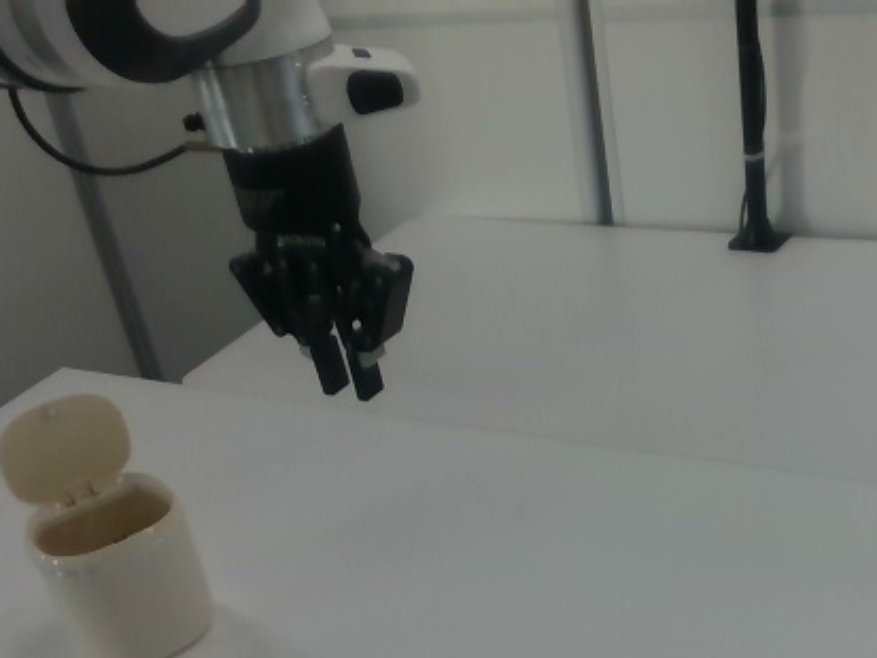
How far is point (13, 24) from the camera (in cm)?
65.1
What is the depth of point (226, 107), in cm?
73.6
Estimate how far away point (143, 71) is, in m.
0.656
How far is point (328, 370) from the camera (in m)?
0.873
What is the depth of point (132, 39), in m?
0.639
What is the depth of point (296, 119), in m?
0.742
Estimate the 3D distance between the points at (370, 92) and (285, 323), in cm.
17.6
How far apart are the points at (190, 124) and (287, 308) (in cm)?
13.1
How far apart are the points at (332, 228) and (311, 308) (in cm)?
7.2
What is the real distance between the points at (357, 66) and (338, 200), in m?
0.080
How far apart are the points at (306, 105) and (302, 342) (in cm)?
17.0
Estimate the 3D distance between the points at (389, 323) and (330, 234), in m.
0.070
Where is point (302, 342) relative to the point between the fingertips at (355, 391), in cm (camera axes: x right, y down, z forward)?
-3.2, -3.1, -2.1
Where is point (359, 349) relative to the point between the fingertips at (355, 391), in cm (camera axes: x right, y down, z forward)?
1.0, -2.4, -4.2
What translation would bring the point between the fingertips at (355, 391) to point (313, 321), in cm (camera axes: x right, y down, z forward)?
-2.6, -4.6, -1.3
